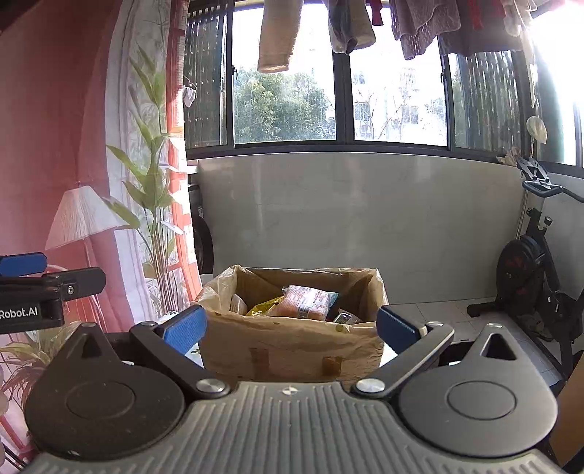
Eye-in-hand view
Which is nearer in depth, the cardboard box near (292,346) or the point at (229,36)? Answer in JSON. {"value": "cardboard box near (292,346)"}
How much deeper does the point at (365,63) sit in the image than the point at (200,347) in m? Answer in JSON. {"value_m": 1.03}
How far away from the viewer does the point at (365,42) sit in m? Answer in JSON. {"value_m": 0.79}
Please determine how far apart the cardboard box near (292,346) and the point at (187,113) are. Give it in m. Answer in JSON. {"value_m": 1.85}
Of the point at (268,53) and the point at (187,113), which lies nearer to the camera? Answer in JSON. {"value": "point at (268,53)"}
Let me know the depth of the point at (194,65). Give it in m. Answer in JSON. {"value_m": 1.59}
